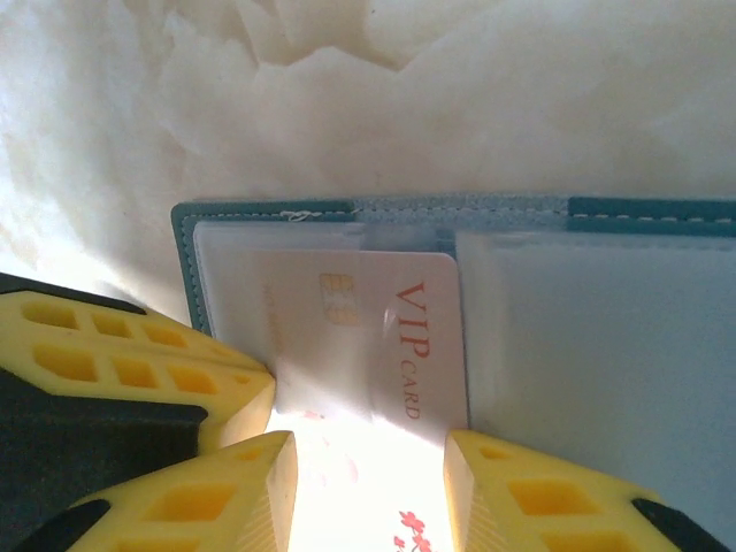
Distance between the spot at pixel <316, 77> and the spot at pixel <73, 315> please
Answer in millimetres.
71 mm

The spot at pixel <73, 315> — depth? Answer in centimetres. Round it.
9 cm

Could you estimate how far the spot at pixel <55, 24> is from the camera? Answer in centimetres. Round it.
13 cm

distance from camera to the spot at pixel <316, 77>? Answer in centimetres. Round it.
9 cm

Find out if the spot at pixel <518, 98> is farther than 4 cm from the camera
Yes

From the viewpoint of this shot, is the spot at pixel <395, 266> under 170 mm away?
Yes

